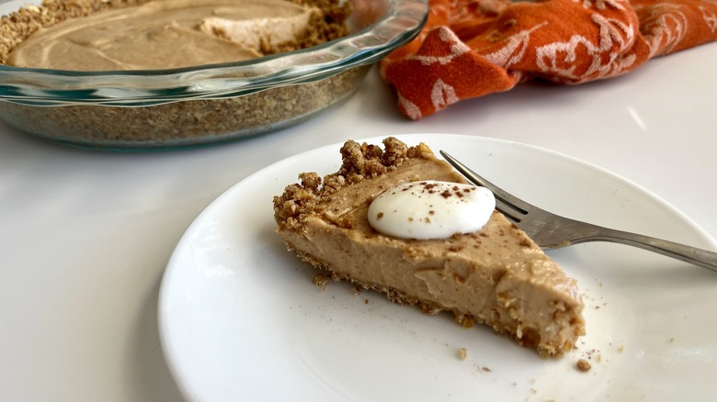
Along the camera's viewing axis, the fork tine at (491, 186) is 29.3 cm out.
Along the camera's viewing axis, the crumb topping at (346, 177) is 29.1 cm out.
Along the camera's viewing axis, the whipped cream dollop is 26.1 cm out.
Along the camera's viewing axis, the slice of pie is 26.1 cm out.
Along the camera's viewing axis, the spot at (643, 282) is 26.1 cm out.
